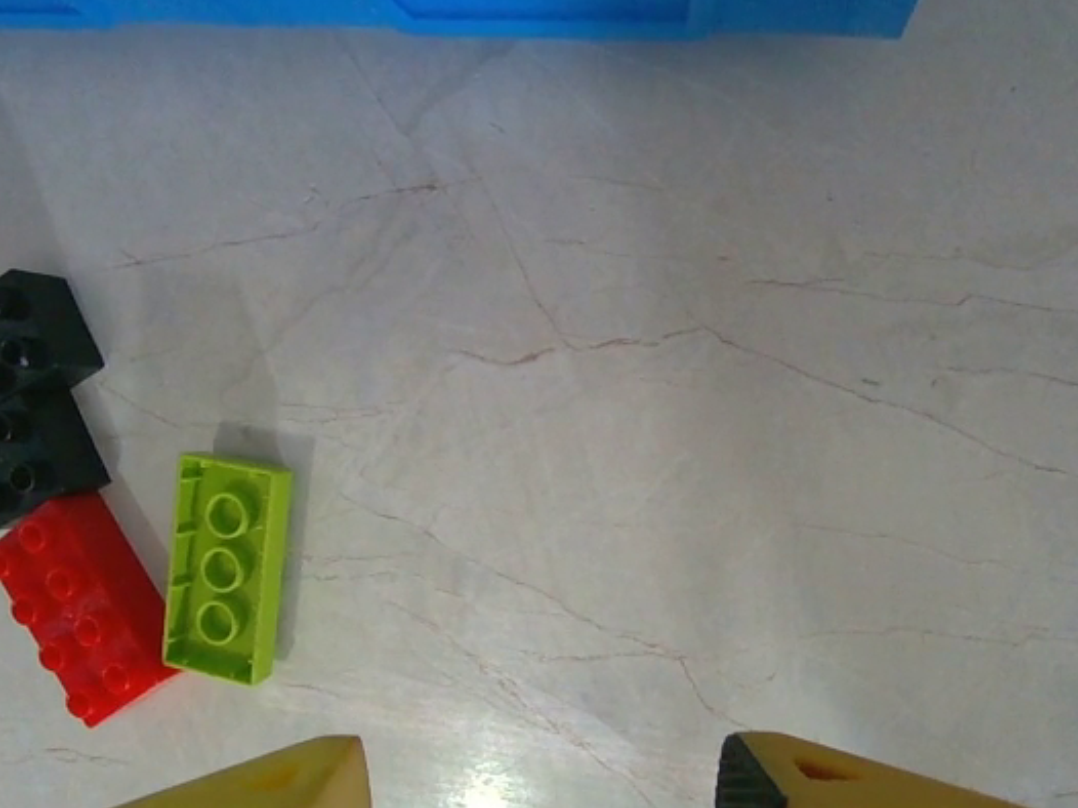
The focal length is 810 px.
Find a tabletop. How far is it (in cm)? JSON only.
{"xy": [808, 390], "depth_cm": 20.0}
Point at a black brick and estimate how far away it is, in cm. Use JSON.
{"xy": [21, 335], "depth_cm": 23.3}
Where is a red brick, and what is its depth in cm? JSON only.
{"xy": [76, 606], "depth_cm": 23.6}
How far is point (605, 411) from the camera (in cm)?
21.3
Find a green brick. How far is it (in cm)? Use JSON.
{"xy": [228, 564], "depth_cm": 23.6}
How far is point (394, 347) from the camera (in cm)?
22.6
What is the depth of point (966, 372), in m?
0.19
